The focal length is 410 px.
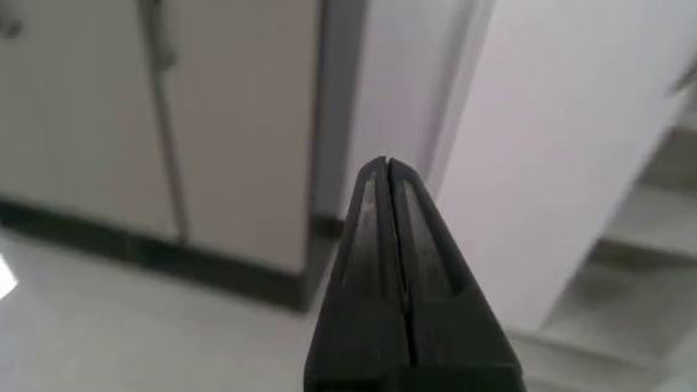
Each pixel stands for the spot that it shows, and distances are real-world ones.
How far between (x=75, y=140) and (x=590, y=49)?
0.772 m

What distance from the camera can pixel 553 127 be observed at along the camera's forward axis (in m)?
0.497

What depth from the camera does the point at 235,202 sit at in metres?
0.693

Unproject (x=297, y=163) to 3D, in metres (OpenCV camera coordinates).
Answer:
(-0.078, -0.049, 0.618)

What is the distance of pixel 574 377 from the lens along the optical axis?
78.2cm

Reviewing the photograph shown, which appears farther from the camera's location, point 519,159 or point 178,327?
point 178,327

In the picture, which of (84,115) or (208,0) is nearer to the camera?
(208,0)

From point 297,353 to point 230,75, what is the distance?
1.733 ft

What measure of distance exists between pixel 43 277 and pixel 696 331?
1221mm

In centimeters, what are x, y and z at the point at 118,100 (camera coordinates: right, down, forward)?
(-35.2, -14.5, 62.3)

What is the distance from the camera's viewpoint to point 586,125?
489 mm

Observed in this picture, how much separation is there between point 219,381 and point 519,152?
0.636 metres

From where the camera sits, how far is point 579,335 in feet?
2.363

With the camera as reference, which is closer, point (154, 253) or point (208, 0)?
point (208, 0)

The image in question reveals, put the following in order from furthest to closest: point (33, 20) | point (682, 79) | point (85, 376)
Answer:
point (85, 376) > point (33, 20) > point (682, 79)

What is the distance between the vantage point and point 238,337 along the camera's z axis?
2.646 feet

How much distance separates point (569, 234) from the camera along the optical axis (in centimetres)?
58.4

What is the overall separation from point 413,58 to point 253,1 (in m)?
0.345

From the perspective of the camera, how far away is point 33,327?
78.4 cm

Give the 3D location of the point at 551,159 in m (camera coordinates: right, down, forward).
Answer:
(0.262, -0.047, 0.522)

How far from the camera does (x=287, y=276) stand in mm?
872

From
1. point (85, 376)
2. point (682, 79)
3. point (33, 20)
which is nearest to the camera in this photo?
point (682, 79)

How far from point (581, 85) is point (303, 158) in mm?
373
